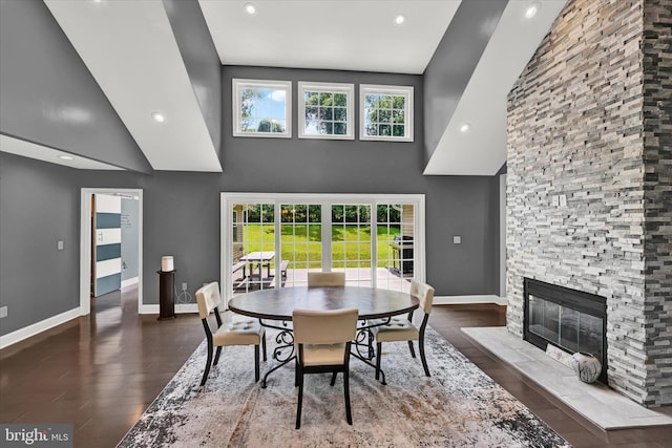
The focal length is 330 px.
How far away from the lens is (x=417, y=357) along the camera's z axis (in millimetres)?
3633

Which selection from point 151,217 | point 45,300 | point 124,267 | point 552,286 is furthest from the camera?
point 124,267

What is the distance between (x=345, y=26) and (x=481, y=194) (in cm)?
367

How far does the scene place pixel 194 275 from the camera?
5594mm

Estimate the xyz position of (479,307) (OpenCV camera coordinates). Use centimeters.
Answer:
(248, 145, 579)

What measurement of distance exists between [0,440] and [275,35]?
5082 millimetres

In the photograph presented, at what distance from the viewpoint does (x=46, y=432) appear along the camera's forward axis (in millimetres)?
2391

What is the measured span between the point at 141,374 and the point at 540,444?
3.43 metres

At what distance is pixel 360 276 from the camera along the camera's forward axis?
596 cm

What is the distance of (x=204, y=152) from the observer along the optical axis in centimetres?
506

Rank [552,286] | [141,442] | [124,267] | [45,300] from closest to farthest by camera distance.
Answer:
[141,442] < [552,286] < [45,300] < [124,267]

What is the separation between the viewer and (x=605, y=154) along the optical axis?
9.62 ft

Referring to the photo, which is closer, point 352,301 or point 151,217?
point 352,301

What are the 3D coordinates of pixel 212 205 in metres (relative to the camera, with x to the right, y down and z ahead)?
(-2.08, -0.32, 5.64)

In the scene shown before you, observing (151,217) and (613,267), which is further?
(151,217)

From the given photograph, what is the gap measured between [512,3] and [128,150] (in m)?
5.09

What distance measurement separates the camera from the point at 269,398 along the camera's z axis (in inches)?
110

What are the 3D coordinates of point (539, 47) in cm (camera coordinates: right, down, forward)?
(236, -205, 387)

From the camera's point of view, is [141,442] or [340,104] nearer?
[141,442]

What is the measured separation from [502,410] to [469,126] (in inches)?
148

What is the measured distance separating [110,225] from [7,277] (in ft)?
10.4

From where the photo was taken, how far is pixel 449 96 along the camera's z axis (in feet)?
15.8

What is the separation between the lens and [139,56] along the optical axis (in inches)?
140
